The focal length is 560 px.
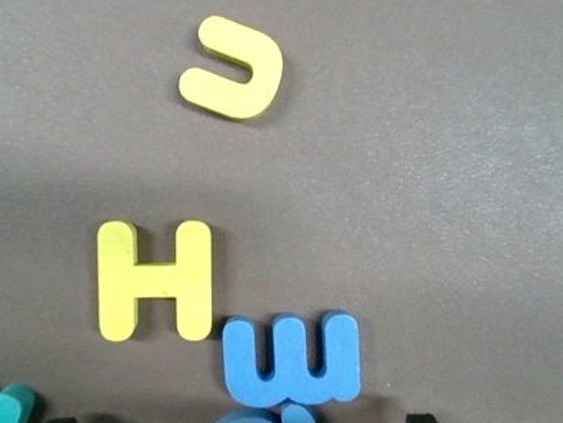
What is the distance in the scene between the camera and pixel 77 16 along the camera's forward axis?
0.151 m

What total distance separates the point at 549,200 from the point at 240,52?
96 millimetres

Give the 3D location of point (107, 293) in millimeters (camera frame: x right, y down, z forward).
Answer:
(-46, 22, 145)

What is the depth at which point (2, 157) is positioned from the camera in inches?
5.91

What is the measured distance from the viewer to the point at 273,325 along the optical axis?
0.152 metres

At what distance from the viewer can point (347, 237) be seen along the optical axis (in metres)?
0.155

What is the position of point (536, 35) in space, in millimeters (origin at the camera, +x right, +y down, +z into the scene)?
(72, -50, 157)

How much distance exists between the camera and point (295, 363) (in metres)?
0.148

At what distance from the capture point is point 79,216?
15.2 centimetres

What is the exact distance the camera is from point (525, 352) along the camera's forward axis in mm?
158

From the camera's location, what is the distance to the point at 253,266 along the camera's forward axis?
0.154 m

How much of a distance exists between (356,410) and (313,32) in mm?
107

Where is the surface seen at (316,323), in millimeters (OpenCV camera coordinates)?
(10, 32, 155)

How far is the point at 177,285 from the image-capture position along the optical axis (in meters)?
0.146

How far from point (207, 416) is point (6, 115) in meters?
0.100

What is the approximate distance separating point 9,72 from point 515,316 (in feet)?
0.515

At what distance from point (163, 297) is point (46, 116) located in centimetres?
5.9

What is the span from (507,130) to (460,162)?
16 mm
